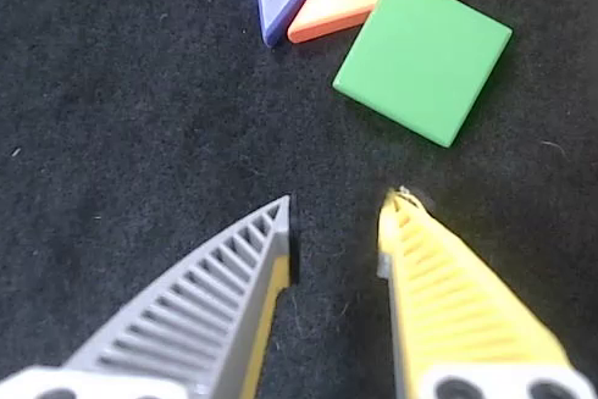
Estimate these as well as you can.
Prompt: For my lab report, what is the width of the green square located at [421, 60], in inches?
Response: 1.3in

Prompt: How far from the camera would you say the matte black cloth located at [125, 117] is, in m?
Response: 0.164m

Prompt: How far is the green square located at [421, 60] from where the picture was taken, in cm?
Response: 14.4cm

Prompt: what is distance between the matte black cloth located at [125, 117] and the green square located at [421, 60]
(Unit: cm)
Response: 8.8cm

